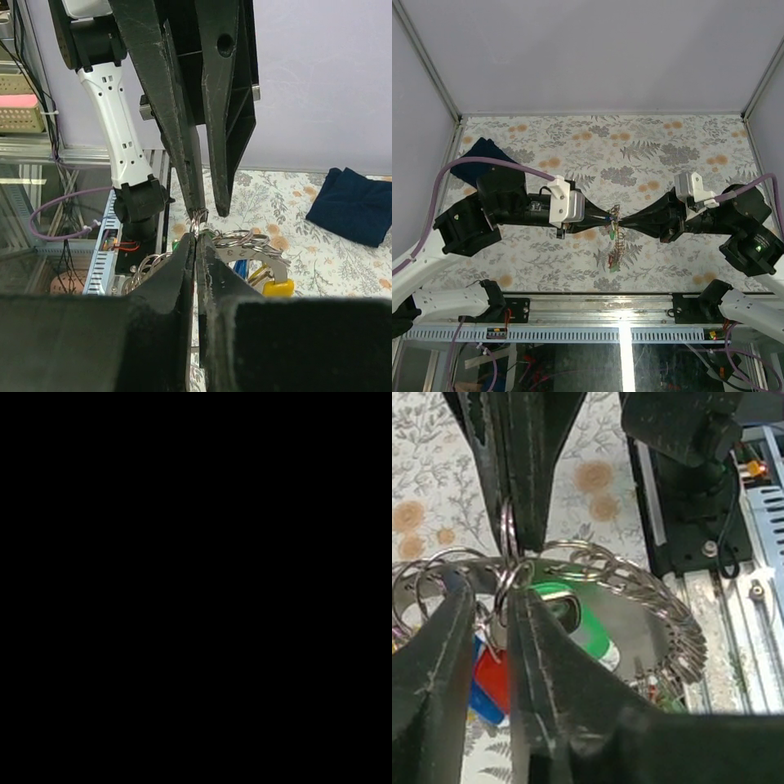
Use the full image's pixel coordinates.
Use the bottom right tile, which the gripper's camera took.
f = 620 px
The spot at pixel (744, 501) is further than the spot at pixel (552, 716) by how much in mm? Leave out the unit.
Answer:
521
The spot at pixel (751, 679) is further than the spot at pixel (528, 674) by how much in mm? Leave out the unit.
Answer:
437
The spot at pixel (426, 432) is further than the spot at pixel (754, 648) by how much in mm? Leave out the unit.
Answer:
157
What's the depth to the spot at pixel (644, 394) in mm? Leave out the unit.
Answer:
494
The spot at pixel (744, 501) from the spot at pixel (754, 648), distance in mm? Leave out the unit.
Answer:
143
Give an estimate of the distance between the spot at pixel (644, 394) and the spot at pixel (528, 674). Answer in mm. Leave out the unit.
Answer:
438
